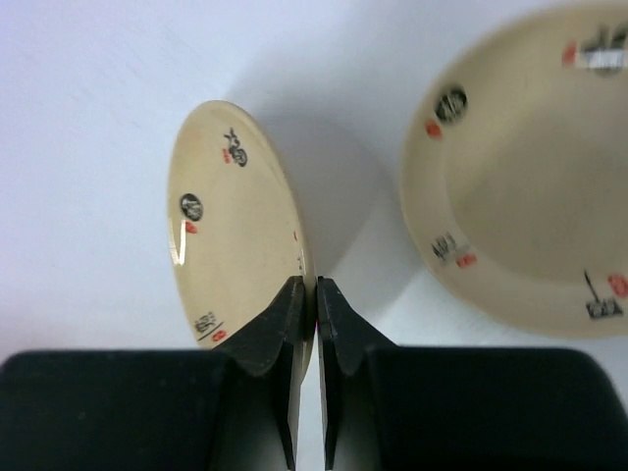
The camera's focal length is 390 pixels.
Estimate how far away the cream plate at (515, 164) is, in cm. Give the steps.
Real size: about 15.0 cm
Edges: (514, 25), (514, 325)
Apparent size = 325 - 25 = 300 px
Distance from the camera = focal length * real size / apparent size = 390 * 15.0 / 300 = 19.5 cm
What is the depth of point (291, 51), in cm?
23.9
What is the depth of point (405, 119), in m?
0.218
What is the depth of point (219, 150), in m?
0.164
